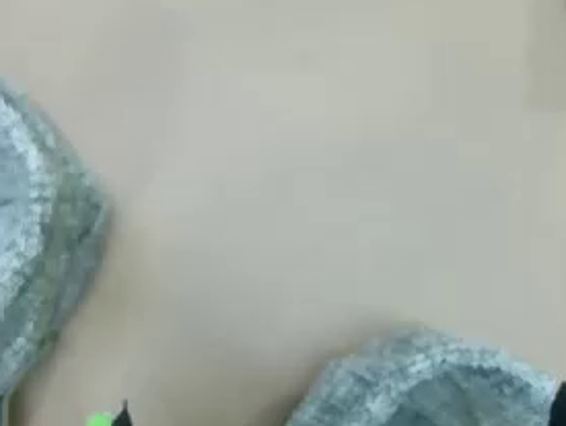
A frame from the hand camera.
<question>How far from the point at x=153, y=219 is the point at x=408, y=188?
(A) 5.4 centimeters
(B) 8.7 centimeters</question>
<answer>(B) 8.7 centimeters</answer>
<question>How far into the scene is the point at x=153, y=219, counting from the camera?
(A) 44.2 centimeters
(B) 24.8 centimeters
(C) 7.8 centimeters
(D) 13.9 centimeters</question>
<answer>(B) 24.8 centimeters</answer>
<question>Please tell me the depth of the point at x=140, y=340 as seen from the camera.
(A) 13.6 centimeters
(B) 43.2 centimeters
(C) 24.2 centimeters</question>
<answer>(C) 24.2 centimeters</answer>
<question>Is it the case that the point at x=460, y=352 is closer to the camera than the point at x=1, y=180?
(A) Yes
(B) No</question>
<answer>(A) Yes</answer>
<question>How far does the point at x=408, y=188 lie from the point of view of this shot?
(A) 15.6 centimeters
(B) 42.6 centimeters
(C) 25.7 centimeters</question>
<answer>(C) 25.7 centimeters</answer>
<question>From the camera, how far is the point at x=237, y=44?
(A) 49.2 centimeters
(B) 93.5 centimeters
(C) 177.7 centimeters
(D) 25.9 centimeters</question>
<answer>(D) 25.9 centimeters</answer>
